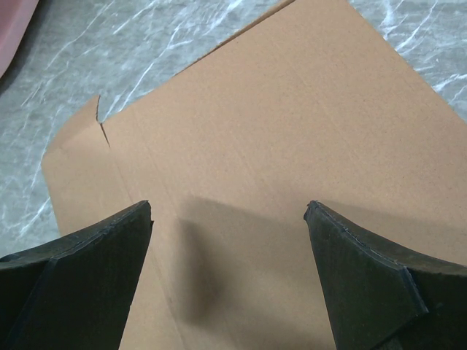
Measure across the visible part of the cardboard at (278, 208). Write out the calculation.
Real span ≈ 16.7 cm
Edge pixels: (203, 58), (323, 299)
Span in pixels = √((323 - 203)² + (299 - 58)²) = 269 px
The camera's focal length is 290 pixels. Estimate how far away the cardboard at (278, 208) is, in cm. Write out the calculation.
Depth = focal length · real span / span in pixels = 290 · 16.7 / 269 = 18.0 cm
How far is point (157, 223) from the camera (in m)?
0.178
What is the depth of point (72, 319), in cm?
8.1
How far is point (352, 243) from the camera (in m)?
0.091
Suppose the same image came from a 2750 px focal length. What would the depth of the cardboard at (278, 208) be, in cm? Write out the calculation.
Depth = focal length · real span / span in pixels = 2750 · 16.7 / 269 = 170.7 cm
